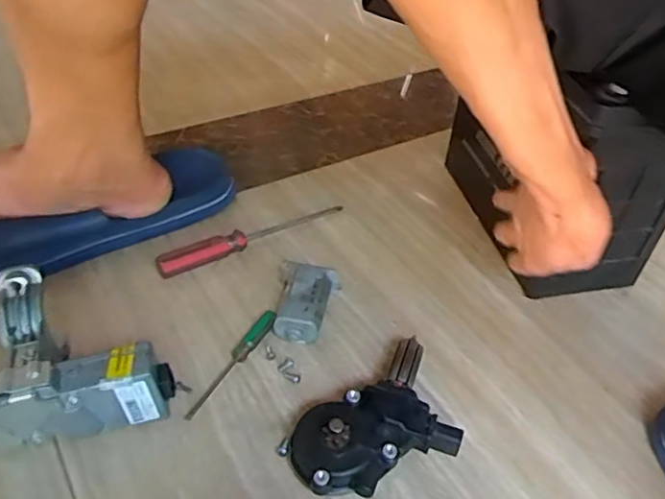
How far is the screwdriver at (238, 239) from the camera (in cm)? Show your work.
Opposite edges: (156, 269), (341, 205)
Physical size parallel to the image plane ~ 19.4 cm
Apparent size = sqrt((341 - 156)**2 + (269 - 205)**2) = 196 px
Focal length ~ 600 px
Distance from the camera = focal length * physical size / apparent size = 600 * 19.4 / 196 = 59.4 cm
